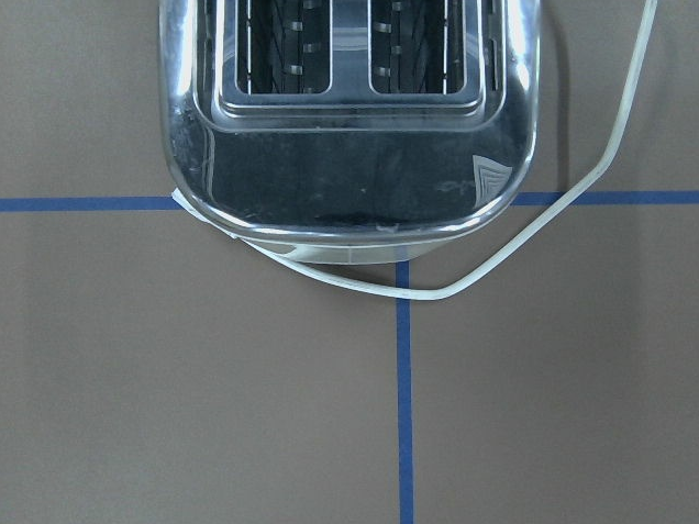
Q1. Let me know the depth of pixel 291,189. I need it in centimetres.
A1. About 19.9 centimeters

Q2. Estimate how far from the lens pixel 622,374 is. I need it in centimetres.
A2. About 37.7 centimeters

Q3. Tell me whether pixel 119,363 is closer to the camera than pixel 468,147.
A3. No

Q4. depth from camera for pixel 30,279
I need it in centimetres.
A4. About 38.3 centimeters

